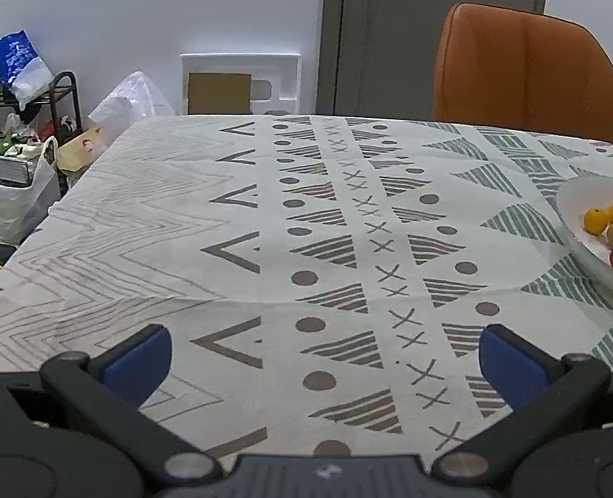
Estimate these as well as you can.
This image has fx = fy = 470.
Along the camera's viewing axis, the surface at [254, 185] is 0.44 m out.
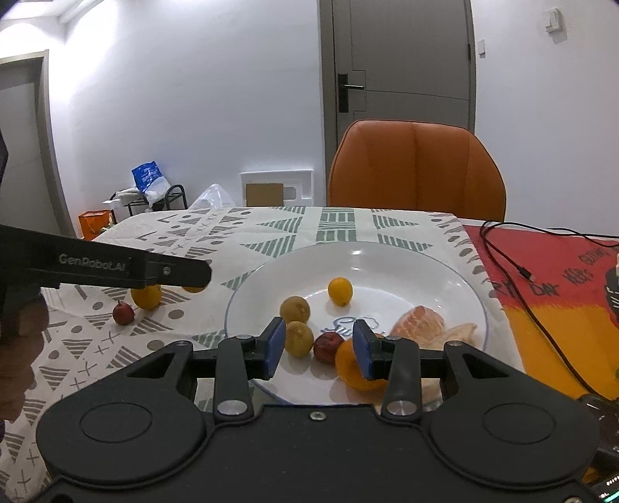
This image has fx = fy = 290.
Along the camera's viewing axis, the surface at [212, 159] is 1.74 m out.
